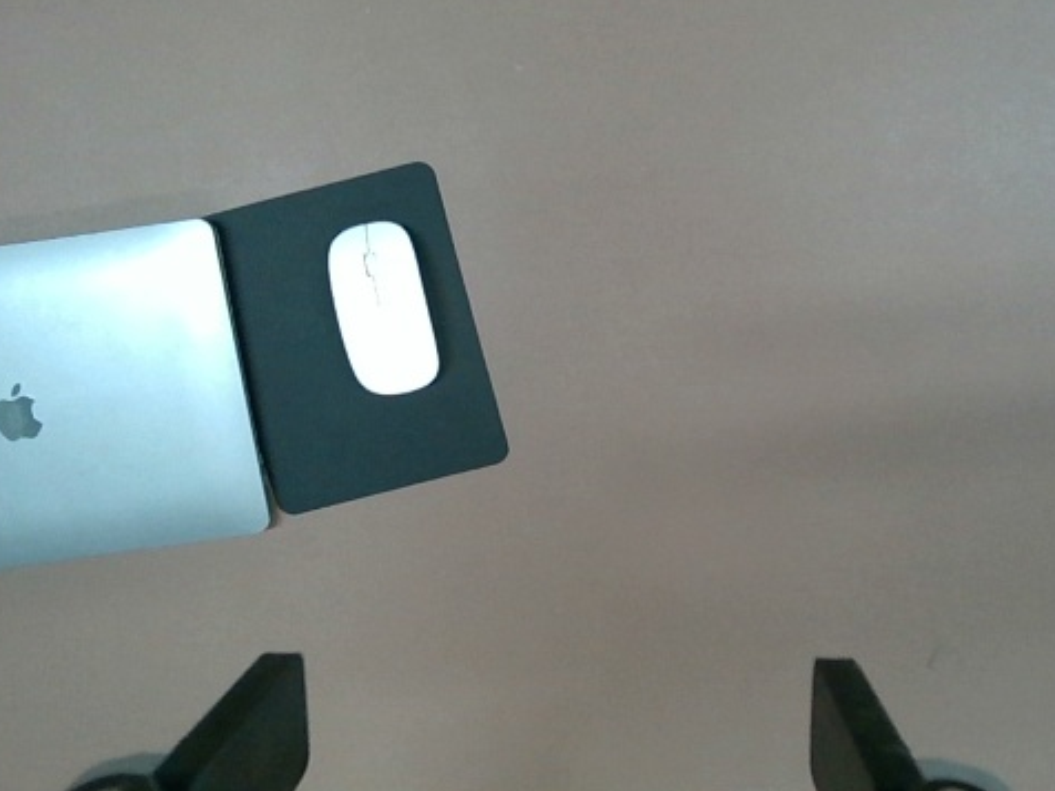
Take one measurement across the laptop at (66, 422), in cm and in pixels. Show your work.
Physical size ≈ 20.9 cm
Edges: (42, 242), (84, 554)
Size in pixels = √((84 - 42)² + (554 - 242)²) = 315 px
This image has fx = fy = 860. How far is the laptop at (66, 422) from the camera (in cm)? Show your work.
Depth = focal length × physical size / size in pixels = 860 × 20.9 / 315 = 57.1 cm
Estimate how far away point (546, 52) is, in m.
0.558
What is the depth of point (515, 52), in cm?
55.7
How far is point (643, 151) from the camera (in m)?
0.568
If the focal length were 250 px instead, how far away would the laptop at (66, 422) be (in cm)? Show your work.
Depth = focal length × physical size / size in pixels = 250 × 20.9 / 315 = 16.6 cm
